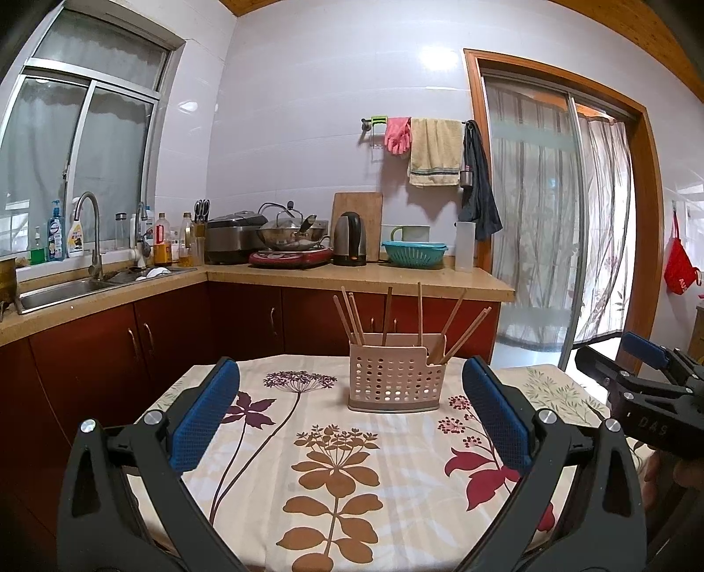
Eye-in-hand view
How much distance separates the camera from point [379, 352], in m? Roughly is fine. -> Around 0.46 metres.
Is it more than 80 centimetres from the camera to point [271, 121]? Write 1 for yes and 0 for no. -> 1
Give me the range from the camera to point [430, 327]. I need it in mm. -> Around 823 millimetres.
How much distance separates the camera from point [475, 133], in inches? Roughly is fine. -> Around 42 inches.
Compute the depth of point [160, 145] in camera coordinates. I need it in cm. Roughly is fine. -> Around 114 centimetres.
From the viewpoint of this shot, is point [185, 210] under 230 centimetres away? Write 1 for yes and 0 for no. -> 1
